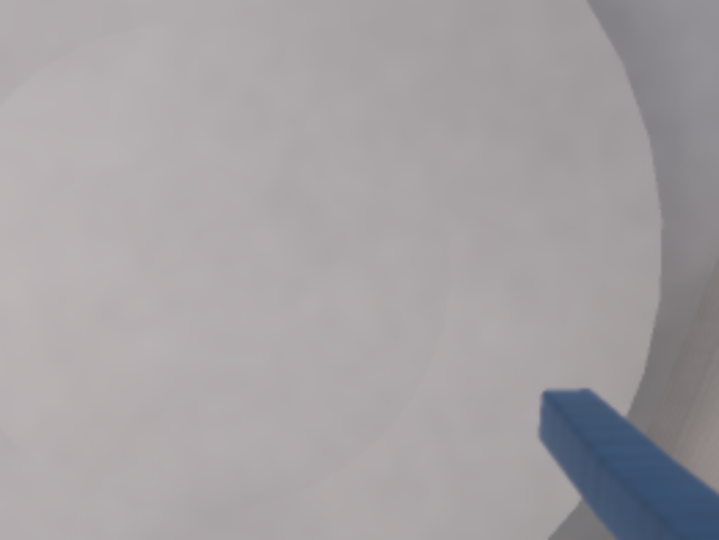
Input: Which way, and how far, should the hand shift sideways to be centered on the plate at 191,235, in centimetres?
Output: 1 cm to the left.
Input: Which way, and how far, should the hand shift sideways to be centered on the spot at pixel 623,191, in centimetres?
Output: 9 cm to the right.
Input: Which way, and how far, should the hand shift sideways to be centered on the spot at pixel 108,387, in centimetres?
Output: 3 cm to the left.
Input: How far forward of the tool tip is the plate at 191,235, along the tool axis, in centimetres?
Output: 8 cm.
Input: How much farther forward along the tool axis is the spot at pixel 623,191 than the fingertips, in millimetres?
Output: 71 mm.
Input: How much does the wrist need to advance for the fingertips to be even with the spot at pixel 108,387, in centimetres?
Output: 8 cm.
